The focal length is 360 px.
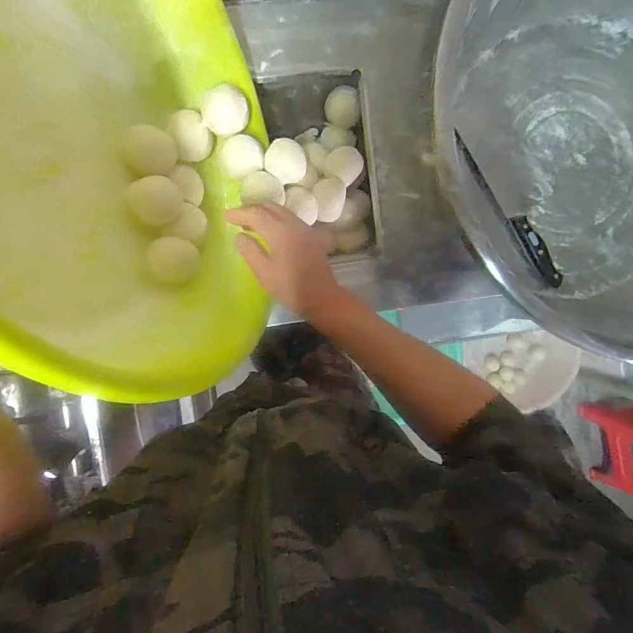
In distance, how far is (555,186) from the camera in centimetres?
55.1

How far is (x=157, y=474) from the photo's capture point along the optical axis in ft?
0.941

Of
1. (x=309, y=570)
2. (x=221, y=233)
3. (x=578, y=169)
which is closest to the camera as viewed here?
(x=309, y=570)

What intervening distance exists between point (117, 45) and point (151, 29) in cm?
4.1

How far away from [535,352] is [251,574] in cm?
158.4

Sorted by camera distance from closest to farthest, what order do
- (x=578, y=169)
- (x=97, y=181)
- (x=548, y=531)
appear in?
(x=548, y=531), (x=97, y=181), (x=578, y=169)

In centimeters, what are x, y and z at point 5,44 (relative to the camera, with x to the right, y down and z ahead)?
(-27.6, -24.2, 31.9)

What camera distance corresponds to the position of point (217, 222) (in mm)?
479

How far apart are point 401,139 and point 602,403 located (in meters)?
1.603

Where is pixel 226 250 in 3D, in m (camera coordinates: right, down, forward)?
(-0.122, -0.089, 0.484)

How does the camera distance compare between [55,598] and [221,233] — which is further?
[221,233]

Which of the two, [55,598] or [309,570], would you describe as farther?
[55,598]

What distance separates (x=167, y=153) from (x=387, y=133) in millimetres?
316

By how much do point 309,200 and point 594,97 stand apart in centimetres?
47.1

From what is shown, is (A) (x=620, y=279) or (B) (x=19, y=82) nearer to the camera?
(B) (x=19, y=82)

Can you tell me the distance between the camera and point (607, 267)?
550 millimetres

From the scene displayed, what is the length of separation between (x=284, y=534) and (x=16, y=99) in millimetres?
435

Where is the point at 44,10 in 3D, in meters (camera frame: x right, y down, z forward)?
(-0.254, -0.286, 0.336)

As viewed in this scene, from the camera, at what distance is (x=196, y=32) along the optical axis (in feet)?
1.371

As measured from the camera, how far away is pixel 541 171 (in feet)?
1.809

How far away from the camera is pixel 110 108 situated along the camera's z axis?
40.8 centimetres

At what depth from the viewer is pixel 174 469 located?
295 millimetres

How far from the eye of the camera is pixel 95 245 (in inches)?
15.79
